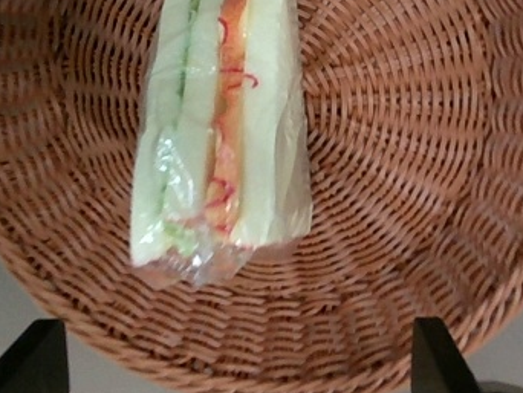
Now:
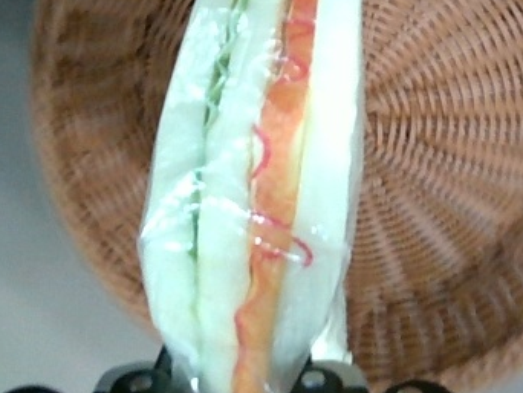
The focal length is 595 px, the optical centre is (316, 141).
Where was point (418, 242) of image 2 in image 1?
[365, 228]
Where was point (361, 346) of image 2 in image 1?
[316, 343]
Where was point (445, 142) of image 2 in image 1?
[379, 118]
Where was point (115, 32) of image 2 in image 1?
[27, 33]
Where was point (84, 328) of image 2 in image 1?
hidden
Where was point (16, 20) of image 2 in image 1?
out of view
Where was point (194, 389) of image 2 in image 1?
moved
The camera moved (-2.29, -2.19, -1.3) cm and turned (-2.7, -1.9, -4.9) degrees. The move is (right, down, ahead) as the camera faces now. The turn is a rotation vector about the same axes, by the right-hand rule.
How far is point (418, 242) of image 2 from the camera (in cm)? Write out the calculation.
Match in image 1: (365, 228)
Lens distortion: small
Corrected for the turn = (365, 228) rotated by (2.7, 1.9, 4.9) degrees = (378, 204)
Parallax in x = 378 − 418 = -40 px
Pixels from centre = 378 − 316 = 62 px
Depth = (focal length × move right − pixels from centre × move ahead) ÷ parallax = (595 × (-2.29) − 62 × (-1.3)) ÷ (-40) = (-1362.55 − (-80.6)) ÷ (-40) = -1281.95 ÷ (-40) = 32.0 cm
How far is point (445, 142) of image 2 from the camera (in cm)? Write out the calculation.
Match in image 1: (379, 118)
Lens distortion: small
Corrected for the turn = (379, 118) rotated by (2.7, 1.9, 4.9) degrees = (402, 96)
Parallax in y = 96 − 142 = -46 px
Pixels from centre = 96 − 141 = -45 px
Depth = (focal length × move down − pixels from centre × move ahead) ÷ parallax = (595 × (-2.19) − (-45) × (-1.3)) ÷ (-46) = (-1303.05 − 58.5) ÷ (-46) = -1361.55 ÷ (-46) = 29.6 cm
